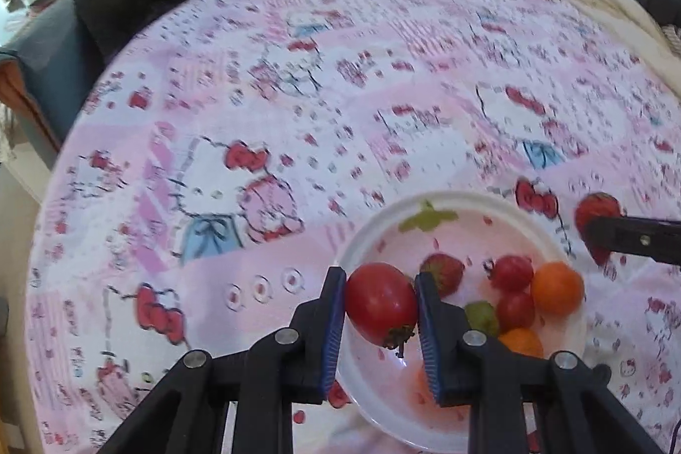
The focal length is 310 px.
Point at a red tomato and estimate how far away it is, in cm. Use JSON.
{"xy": [380, 303], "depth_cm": 10.3}
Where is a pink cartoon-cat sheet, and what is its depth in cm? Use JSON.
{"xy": [277, 121], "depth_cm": 28.6}
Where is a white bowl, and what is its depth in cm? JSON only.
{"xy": [572, 331], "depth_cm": 18.7}
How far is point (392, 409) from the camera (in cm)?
15.6
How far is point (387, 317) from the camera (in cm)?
10.1
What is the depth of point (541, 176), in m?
0.27
